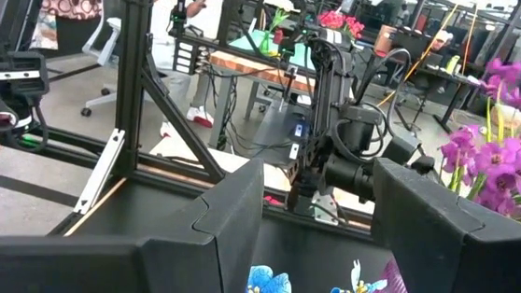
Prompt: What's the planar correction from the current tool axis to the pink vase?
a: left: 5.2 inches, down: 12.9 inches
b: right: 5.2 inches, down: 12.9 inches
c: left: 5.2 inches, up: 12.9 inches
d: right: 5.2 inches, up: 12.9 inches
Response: b

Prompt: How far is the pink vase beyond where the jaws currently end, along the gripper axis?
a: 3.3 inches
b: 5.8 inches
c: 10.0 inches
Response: c

